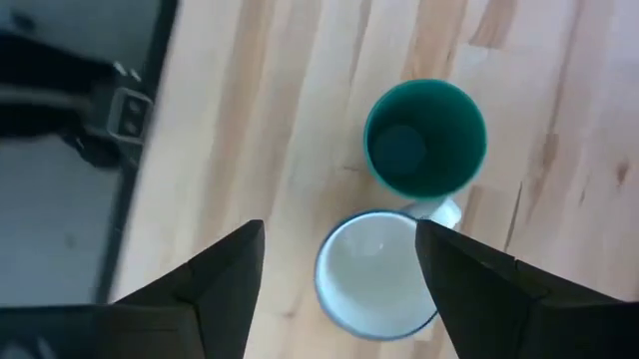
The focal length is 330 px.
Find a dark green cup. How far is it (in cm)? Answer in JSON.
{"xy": [424, 133], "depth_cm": 29.7}
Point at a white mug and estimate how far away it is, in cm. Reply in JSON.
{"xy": [373, 294], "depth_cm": 21.2}
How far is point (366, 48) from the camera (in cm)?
31.2
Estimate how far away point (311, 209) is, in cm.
31.6
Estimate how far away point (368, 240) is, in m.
0.214
